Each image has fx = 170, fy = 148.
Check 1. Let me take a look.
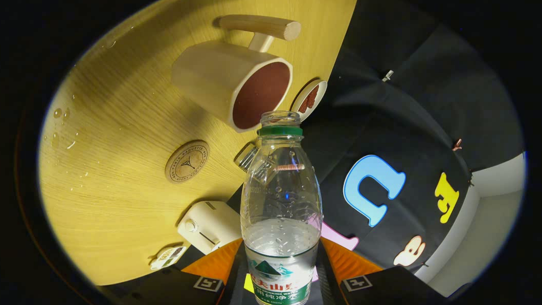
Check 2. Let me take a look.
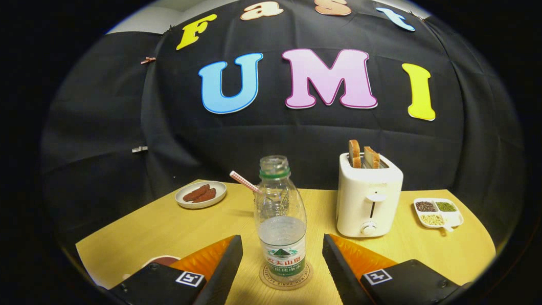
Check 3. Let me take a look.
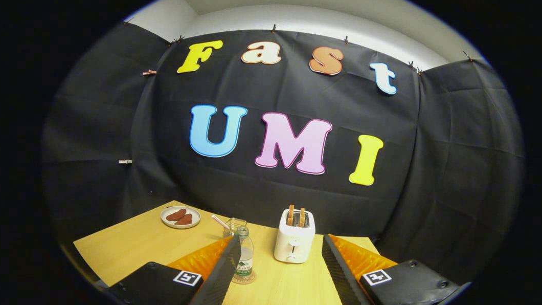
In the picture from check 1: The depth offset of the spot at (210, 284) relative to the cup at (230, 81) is -5.2 centimetres.
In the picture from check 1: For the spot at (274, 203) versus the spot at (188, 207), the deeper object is the spot at (188, 207).
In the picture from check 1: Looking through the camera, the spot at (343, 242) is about 58.2 centimetres away.
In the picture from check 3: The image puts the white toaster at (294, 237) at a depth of 43.6 centimetres.
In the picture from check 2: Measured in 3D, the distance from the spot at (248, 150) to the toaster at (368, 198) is 53.5 centimetres.
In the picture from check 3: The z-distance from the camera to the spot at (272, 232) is 61.8 centimetres.
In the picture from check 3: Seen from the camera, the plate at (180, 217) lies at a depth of 65.4 centimetres.
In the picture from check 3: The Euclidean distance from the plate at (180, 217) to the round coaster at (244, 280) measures 48.6 centimetres.
